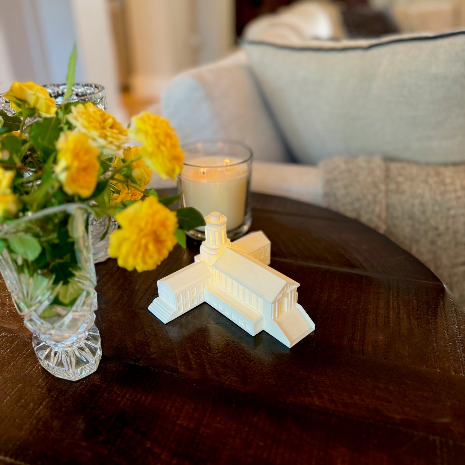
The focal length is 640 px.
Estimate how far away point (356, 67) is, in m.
0.932
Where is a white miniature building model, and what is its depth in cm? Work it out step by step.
Location: (236, 287)
Edges: (184, 267), (314, 324)
Size in the image = sqrt((314 - 184)^2 + (324 - 267)^2) = 142 px
Physical size: about 13.8 cm
Depth = focal length * physical size / size in the image = 640 * 13.8 / 142 = 62.2 cm
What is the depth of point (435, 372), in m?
0.574
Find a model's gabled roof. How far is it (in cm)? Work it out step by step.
Location: (252, 274)
Edges: (218, 257), (295, 286)
Size in the image = sqrt((295 - 218)^2 + (286 - 257)^2) = 82 px
Physical size: about 7.8 cm
Depth = focal length * physical size / size in the image = 640 * 7.8 / 82 = 60.9 cm
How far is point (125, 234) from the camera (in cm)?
47.0
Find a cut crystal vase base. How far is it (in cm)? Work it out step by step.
Location: (70, 356)
Edges: (37, 358), (101, 353)
Size in the image = sqrt((101 - 37)^2 + (358 - 353)^2) = 64 px
Physical size: about 5.7 cm
Depth = focal length * physical size / size in the image = 640 * 5.7 / 64 = 57.0 cm
